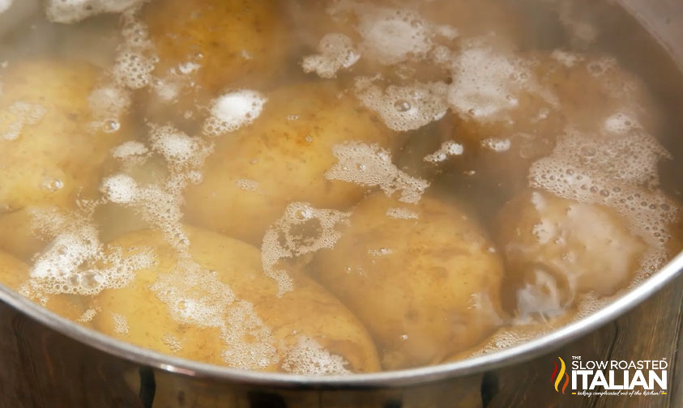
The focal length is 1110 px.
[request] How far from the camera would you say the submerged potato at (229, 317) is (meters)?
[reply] roughly 0.363 meters
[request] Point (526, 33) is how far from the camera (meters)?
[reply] roughly 0.477 meters
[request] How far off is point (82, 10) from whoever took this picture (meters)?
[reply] roughly 0.477 meters
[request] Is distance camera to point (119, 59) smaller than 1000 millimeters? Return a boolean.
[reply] true
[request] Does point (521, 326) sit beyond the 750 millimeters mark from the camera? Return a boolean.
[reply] false
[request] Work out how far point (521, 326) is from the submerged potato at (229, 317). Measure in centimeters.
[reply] roughly 9.8 centimeters
